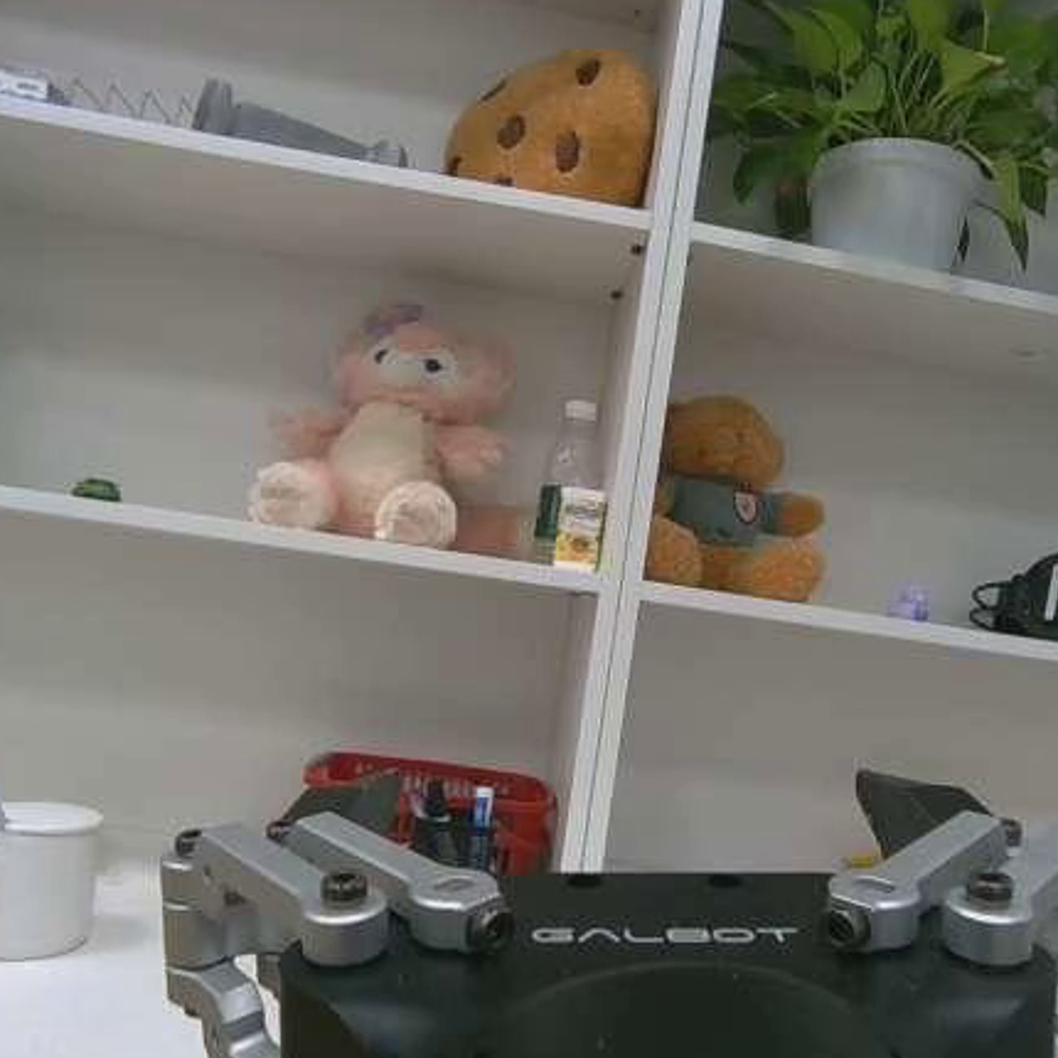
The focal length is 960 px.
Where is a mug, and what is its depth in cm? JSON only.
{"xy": [25, 877], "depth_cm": 67.5}
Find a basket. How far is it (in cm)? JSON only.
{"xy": [439, 805], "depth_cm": 84.3}
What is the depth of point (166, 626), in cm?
104.8
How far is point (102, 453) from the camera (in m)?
1.050
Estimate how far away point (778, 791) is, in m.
1.126
